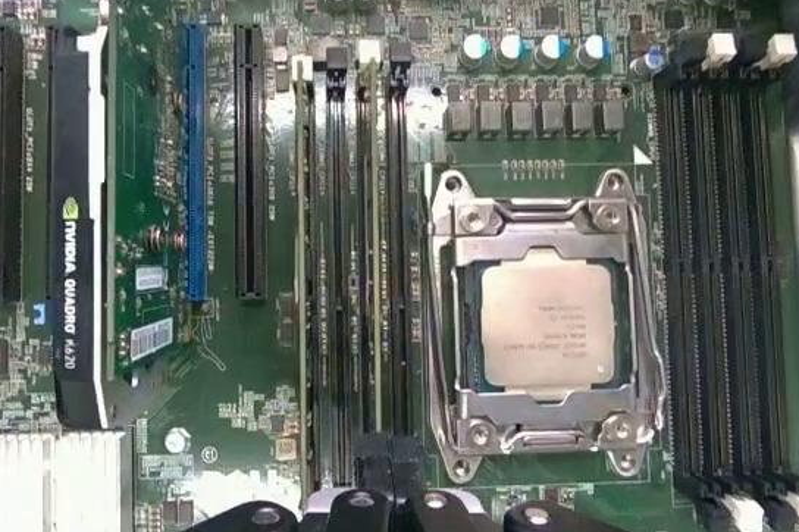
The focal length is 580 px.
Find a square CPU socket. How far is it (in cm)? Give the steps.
Location: (548, 309)
Endpoints: (547, 250), (547, 399)
Size in the image = 399 − 250 = 149 px
True size ≈ 4.8 cm
Distance = focal length × true size / size in the image = 580 × 4.8 / 149 = 18.7 cm
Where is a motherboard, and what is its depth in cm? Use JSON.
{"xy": [270, 174], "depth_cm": 19.5}
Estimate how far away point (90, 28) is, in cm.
19.7
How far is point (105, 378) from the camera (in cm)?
12.5
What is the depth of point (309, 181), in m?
0.195
